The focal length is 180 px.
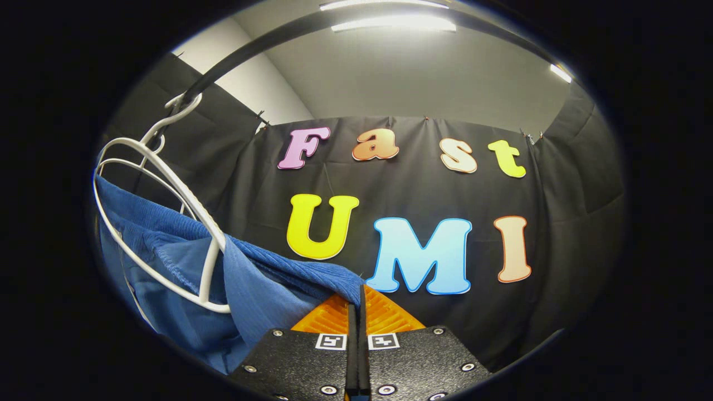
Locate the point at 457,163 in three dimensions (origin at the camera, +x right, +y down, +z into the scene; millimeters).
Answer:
(445, -209, 688)

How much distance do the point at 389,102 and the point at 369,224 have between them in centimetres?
233.8

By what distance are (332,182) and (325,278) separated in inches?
28.66

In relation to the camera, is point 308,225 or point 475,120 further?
point 475,120

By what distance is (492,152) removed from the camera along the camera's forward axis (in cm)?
66.9

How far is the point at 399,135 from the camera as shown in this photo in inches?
33.17

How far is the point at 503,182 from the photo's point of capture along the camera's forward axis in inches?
23.17

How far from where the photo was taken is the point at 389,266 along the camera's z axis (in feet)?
1.841

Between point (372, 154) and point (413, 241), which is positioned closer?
point (413, 241)

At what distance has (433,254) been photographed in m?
0.535

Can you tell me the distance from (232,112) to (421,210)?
141.7 cm

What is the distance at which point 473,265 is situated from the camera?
0.479 metres

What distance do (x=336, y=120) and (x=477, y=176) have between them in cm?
90.3

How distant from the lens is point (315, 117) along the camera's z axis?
2.667 m

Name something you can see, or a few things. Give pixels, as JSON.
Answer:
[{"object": "white hanger", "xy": [190, 200]}]

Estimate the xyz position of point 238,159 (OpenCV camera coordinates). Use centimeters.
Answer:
(-80.2, -35.0, 97.0)

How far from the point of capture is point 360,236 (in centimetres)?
65.6

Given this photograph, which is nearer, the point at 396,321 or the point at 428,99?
the point at 396,321
